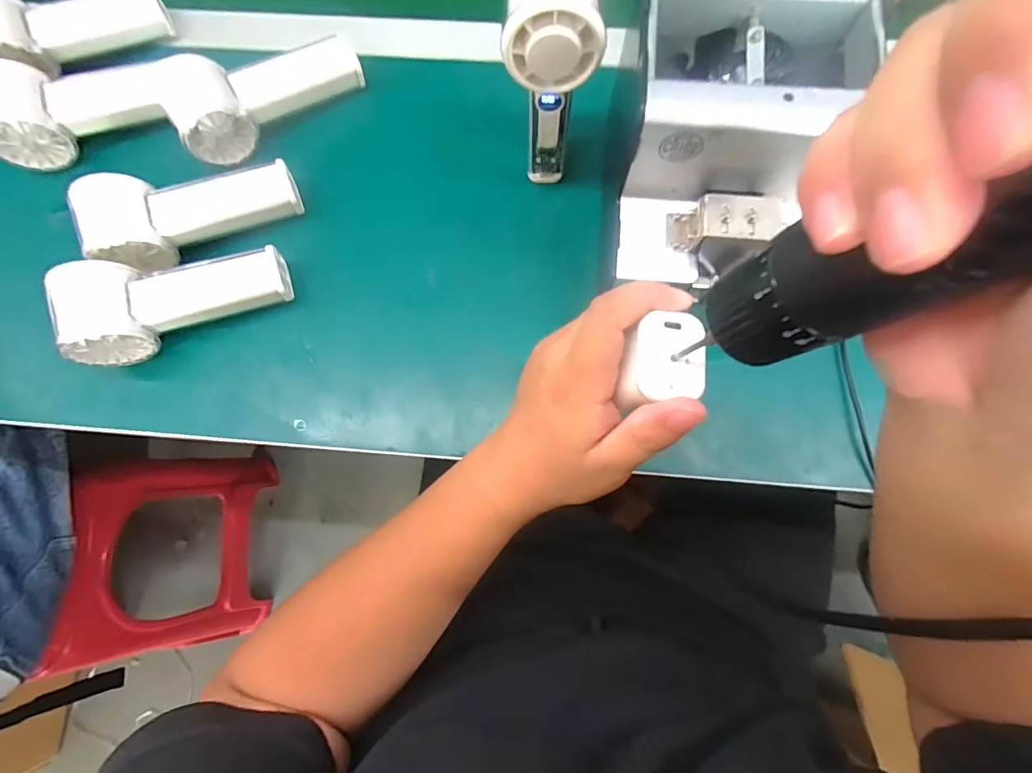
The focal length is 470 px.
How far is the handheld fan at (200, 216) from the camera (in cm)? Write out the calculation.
Edge pixels: (75, 228), (305, 210)
Actual size ≈ 17.7 cm
Apparent size = √((305 - 75)² + (228 - 210)²) = 231 px
Depth = focal length · actual size / apparent size = 470 · 17.7 / 231 = 36.0 cm
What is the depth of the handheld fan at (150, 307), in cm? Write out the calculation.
Edge pixels: (49, 317), (294, 298)
Actual size ≈ 18.3 cm
Apparent size = √((294 - 49)² + (317 - 298)²) = 246 px
Depth = focal length · actual size / apparent size = 470 · 18.3 / 246 = 35.0 cm
